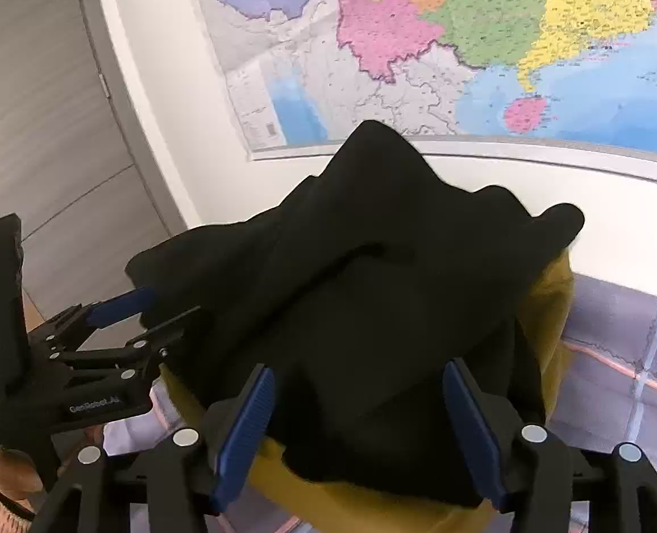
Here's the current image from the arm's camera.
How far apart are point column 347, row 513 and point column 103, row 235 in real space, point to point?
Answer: ~122.5 centimeters
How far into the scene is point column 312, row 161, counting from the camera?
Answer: Somewhere near 46.4 centimeters.
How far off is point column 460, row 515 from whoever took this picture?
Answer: 12.1 centimeters from the camera.
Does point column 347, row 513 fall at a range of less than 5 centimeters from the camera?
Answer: No.
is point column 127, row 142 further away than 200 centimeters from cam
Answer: No.
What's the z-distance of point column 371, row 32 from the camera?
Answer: Approximately 26.6 centimeters.
